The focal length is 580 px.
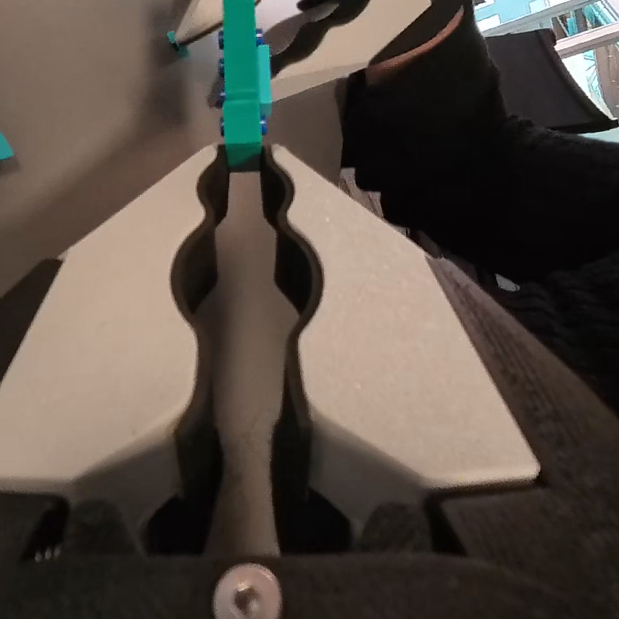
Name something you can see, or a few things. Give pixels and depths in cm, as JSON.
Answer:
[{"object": "teal-blue assembly", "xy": [241, 73], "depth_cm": 12.7}]

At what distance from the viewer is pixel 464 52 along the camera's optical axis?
33.8 cm

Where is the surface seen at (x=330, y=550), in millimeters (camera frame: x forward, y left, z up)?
(236, -5, -84)

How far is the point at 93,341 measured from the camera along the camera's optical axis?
8.0 centimetres

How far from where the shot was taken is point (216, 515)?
17.2cm

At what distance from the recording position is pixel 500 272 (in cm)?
42.9

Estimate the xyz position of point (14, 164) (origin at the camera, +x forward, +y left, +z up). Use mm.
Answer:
(117, 65, 32)

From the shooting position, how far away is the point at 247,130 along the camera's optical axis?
0.398ft

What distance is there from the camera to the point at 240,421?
0.631ft

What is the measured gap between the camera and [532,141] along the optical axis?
0.403 meters

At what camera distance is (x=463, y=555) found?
0.215 feet
